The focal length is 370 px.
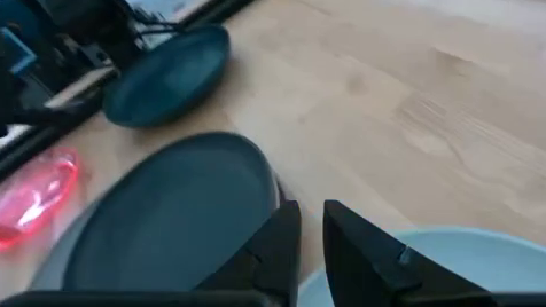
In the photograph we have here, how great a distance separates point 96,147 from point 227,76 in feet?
0.65

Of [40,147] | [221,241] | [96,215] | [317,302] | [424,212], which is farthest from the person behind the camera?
[40,147]

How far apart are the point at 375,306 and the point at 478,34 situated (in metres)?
0.33

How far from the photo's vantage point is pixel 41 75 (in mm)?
2313

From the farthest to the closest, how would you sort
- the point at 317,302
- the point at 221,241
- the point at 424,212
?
the point at 221,241
the point at 424,212
the point at 317,302

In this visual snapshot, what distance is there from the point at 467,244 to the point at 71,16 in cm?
52.1

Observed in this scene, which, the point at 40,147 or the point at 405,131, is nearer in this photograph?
the point at 405,131

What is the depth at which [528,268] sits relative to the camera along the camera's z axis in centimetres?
17.9

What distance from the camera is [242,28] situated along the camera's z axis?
1.751 feet

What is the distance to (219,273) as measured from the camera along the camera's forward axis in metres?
0.06

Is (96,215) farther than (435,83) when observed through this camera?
Yes

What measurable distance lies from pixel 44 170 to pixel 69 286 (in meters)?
0.28

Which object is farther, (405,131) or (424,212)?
(405,131)

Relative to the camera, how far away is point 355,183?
27.7 cm

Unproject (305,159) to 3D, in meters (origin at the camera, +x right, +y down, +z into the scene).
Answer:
(0.028, 0.005, 0.314)

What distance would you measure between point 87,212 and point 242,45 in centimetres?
28.5

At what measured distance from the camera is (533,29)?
11.81 inches

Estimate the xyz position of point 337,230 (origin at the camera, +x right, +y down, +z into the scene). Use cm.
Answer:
(1.5, 1.8, 8.7)

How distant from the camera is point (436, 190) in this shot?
24.6 cm

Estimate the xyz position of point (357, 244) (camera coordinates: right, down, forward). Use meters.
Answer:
(0.017, 0.019, 0.076)

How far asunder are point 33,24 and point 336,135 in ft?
7.93

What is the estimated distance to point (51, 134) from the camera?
21.54 inches

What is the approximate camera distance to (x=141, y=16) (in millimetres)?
579
